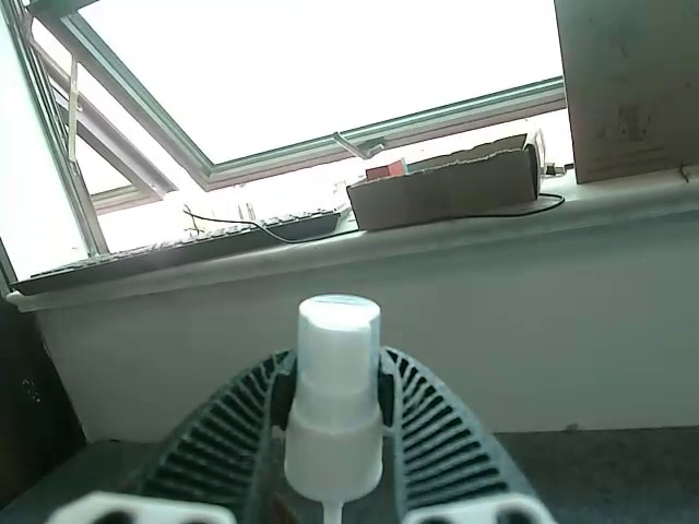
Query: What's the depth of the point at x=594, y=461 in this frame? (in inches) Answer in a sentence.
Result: Measured from the camera, the point at x=594, y=461 is 19.1 inches away.
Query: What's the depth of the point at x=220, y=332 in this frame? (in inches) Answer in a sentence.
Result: Measured from the camera, the point at x=220, y=332 is 25.2 inches away.
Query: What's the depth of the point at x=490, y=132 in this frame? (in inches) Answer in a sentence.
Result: Measured from the camera, the point at x=490, y=132 is 33.5 inches away.
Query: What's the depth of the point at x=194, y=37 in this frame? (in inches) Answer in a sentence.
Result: Measured from the camera, the point at x=194, y=37 is 31.2 inches away.
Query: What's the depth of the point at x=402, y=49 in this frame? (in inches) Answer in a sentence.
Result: Measured from the camera, the point at x=402, y=49 is 30.4 inches away.
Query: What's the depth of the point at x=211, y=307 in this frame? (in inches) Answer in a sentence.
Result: Measured from the camera, the point at x=211, y=307 is 24.8 inches away.
